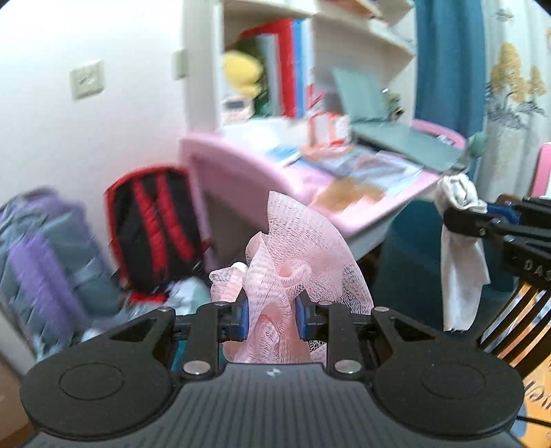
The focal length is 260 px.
camera depth of the surface at 132,260	64 cm
the surface at 134,223 camera range	63 cm
depth at the surface at 435,99	99 cm
the surface at 245,95 z-depth	59 cm
relative depth the surface at 104,240 wrt the surface at 123,336	58 cm
